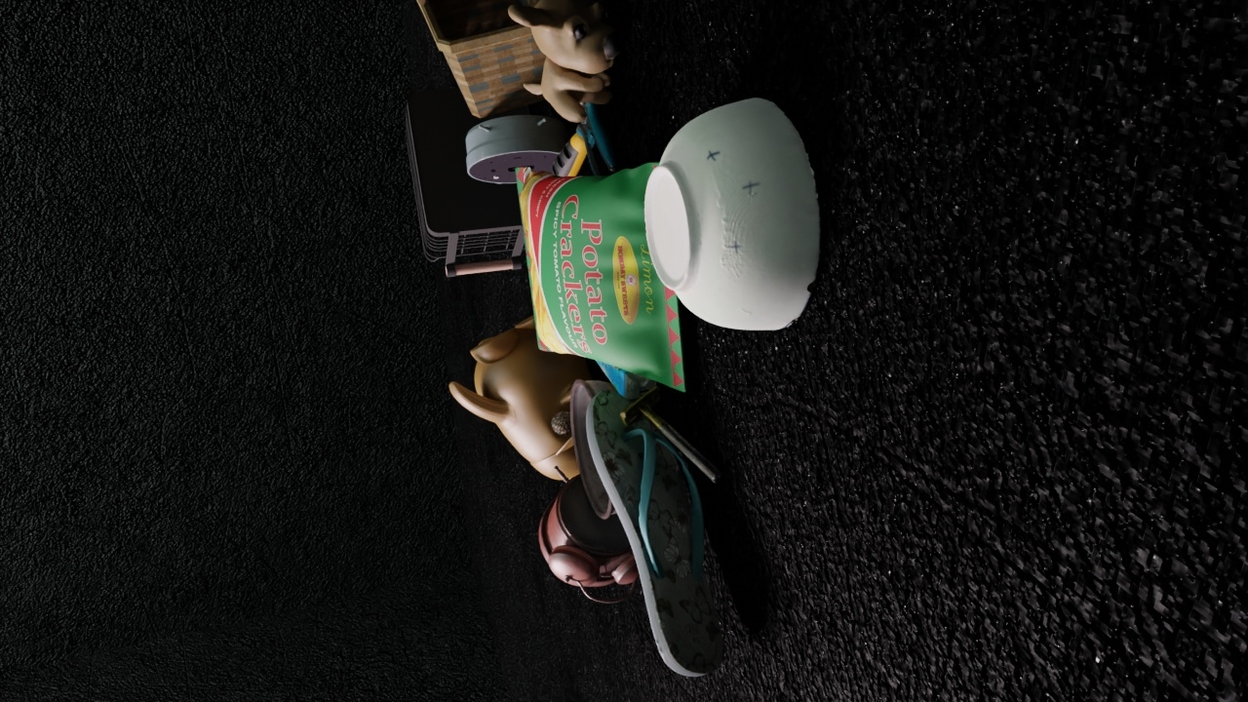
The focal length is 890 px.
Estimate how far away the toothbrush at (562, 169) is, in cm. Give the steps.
Edges: (519, 200), (587, 135)
Physical span parallel to the image plane ≈ 10.9 cm
Span in the image = √((587 − 519)² + (200 − 135)²) = 94 px
Depth = focal length × physical span ÷ span in the image = 890 × 10.9 ÷ 94 = 103.2 cm
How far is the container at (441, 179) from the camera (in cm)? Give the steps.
Edges: (447, 89), (475, 274)
Physical span parallel to the image plane ≈ 26.1 cm
Span in the image = √((475 − 447)² + (274 − 89)²) = 187 px
Depth = focal length × physical span ÷ span in the image = 890 × 26.1 ÷ 187 = 124.2 cm
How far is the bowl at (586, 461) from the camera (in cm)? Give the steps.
Edges: (601, 380), (596, 515)
Physical span parallel to the image plane ≈ 14.0 cm
Span in the image = √((601 − 596)² + (515 − 380)²) = 135 px
Depth = focal length × physical span ÷ span in the image = 890 × 14.0 ÷ 135 = 92.3 cm
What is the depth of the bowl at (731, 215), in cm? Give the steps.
Edges: (742, 100), (742, 330)
Physical span parallel to the image plane ≈ 15.2 cm
Span in the image = 330 − 100 = 230 px
Depth = focal length × physical span ÷ span in the image = 890 × 15.2 ÷ 230 = 58.8 cm
